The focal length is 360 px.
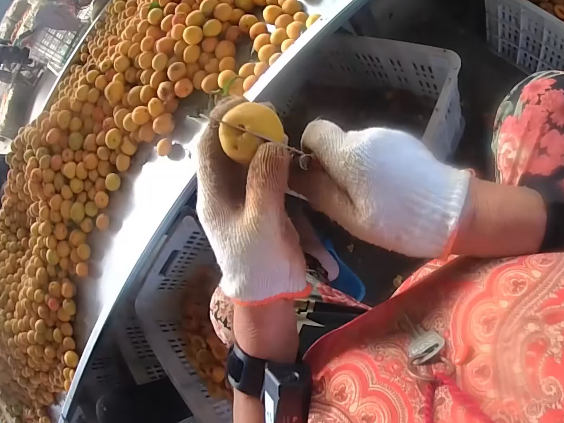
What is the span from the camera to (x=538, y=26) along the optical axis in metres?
0.54

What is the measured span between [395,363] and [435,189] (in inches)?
4.53

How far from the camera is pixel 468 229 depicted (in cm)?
19.8

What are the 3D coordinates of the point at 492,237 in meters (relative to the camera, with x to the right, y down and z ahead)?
(0.128, 0.016, 0.192)

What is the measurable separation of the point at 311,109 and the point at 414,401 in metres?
0.92

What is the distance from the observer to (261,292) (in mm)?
244

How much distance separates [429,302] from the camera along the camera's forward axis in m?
0.23

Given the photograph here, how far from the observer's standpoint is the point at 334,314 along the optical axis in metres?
0.46

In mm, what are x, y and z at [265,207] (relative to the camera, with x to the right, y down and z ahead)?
(-11, -3, 231)

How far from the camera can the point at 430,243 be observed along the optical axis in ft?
0.68

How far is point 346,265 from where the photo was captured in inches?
34.17

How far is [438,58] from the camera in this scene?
59.8cm

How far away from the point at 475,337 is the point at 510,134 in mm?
279

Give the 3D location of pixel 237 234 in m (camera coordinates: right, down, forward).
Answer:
(-0.030, 0.015, 0.237)

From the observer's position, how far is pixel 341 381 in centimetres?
21.9

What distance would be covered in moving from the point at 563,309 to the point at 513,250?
5.9cm

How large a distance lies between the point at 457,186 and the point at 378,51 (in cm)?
58.3
